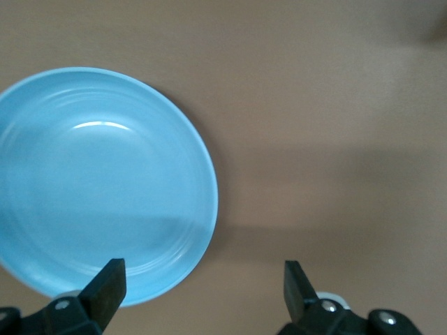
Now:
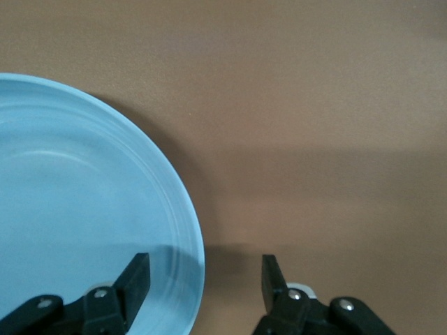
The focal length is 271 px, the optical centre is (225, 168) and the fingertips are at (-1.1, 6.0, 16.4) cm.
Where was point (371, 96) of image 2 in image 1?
[335, 93]
